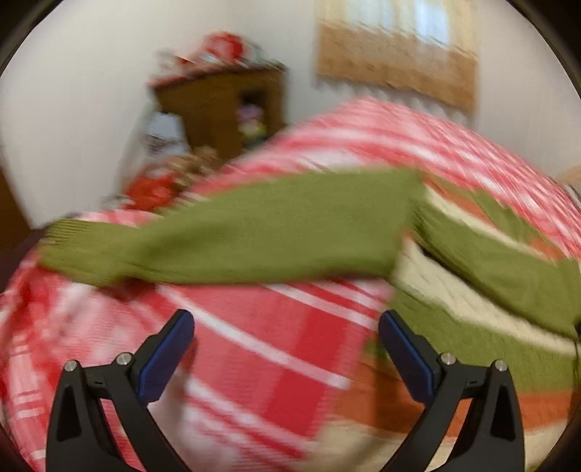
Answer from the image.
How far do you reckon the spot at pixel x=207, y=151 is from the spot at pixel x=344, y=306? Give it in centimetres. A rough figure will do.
141 centimetres.

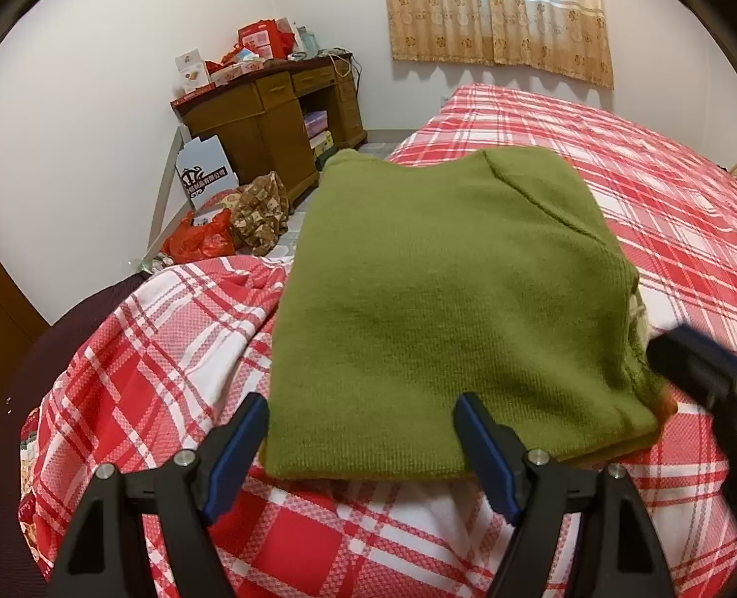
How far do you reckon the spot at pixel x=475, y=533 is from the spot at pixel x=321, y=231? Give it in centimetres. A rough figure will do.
18 centimetres.

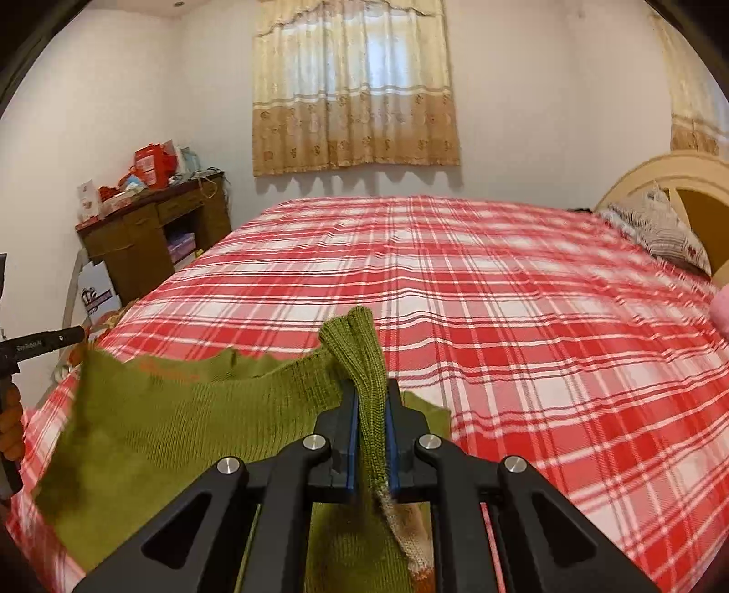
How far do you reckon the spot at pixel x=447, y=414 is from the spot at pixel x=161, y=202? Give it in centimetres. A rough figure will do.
189 centimetres.

